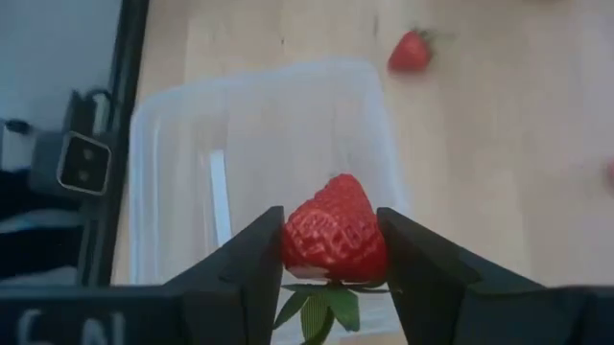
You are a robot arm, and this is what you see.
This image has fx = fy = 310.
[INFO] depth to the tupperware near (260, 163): 26.5 centimeters
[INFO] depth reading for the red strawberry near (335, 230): 8.7 centimeters
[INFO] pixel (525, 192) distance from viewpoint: 23.7 centimeters
